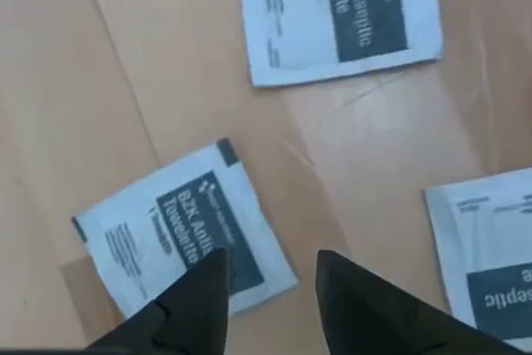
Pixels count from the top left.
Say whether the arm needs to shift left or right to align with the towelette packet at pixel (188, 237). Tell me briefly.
Going by the photo, left.
